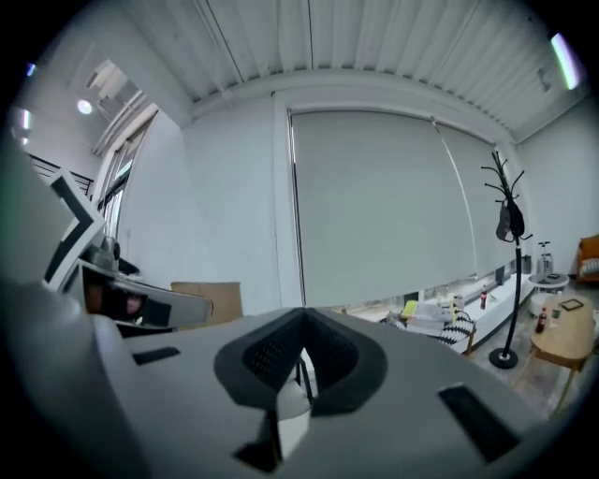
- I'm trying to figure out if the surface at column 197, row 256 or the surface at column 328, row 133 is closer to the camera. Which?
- the surface at column 197, row 256
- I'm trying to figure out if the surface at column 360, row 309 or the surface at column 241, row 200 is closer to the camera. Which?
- the surface at column 241, row 200
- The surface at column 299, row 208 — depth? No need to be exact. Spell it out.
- one hundred five centimetres
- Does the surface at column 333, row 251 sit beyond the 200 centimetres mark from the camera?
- nope
